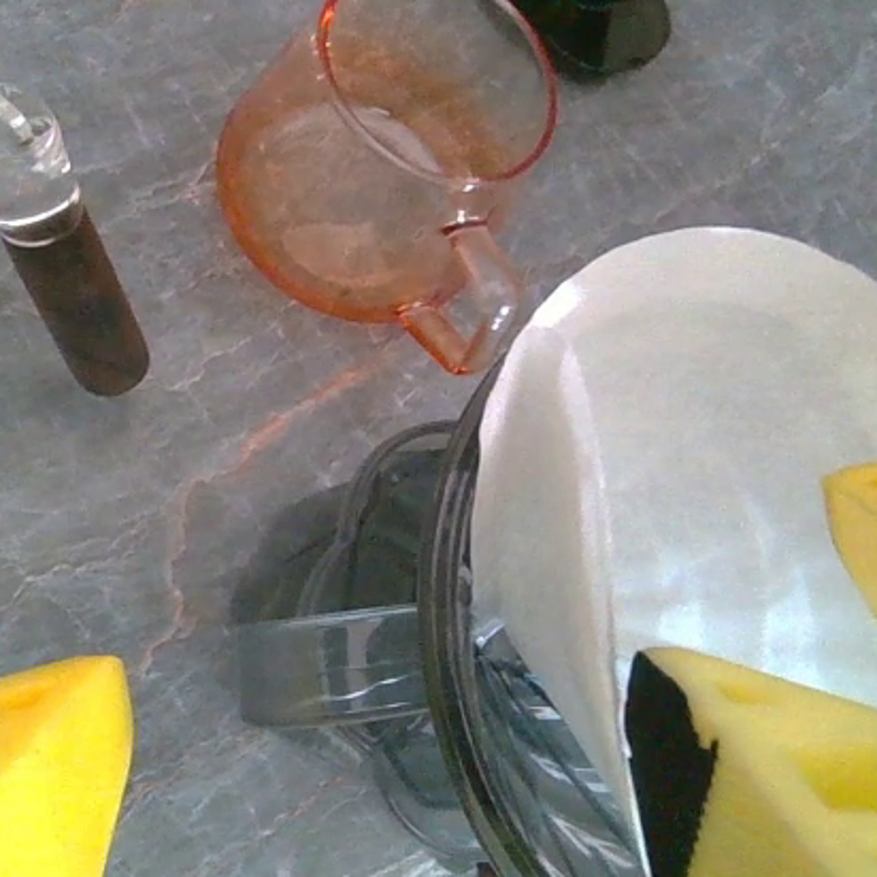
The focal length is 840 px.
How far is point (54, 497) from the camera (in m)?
0.254
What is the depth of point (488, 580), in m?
0.112
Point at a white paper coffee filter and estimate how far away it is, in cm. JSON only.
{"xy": [677, 403], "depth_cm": 13.8}
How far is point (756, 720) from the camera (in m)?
0.073
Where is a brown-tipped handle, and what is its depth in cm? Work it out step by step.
Position in the image: (71, 282)
Edges: (45, 324), (122, 290)
Apparent size = sqrt((122 - 45)^2 + (324 - 290)^2) = 84 px
Real size ≈ 2.1 cm
Distance = focal length * real size / apparent size = 840 * 2.1 / 84 = 21.0 cm
